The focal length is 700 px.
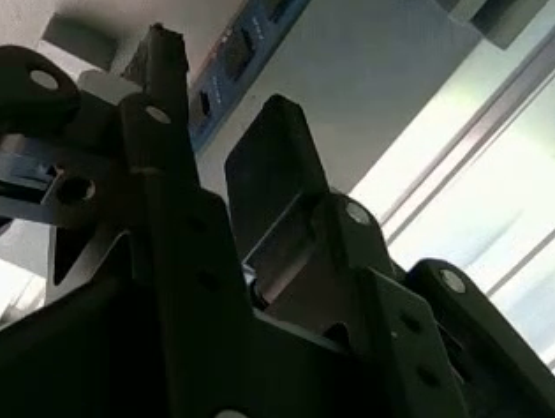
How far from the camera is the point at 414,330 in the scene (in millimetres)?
102

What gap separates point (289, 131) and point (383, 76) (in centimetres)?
3.9

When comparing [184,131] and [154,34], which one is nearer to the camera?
[184,131]

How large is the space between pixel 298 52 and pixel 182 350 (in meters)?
0.108

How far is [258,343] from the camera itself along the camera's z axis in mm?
85

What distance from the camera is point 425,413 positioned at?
0.086 meters

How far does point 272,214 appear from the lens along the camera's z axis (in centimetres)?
13.7

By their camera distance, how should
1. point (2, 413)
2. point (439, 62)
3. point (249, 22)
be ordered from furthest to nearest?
point (439, 62) → point (249, 22) → point (2, 413)

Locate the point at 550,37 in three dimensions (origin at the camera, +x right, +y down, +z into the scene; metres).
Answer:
(0.066, -0.042, 0.179)

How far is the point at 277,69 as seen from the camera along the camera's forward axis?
6.66 inches

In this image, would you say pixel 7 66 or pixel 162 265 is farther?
pixel 7 66

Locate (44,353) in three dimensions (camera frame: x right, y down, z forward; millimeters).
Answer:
(-24, 15, 71)

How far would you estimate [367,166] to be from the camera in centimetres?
19.1

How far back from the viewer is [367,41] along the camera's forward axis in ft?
0.551

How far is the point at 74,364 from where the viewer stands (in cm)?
7.3

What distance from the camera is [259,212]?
0.141 metres

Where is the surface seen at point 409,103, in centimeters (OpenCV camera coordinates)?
(3.3, -2.7, 18.1)

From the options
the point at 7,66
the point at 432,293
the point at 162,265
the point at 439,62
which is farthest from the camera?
the point at 439,62

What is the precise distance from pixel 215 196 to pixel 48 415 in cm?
4.5

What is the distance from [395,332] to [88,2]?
4.01 inches

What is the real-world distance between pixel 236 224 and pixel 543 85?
0.091 meters

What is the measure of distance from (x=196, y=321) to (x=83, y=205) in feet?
0.133
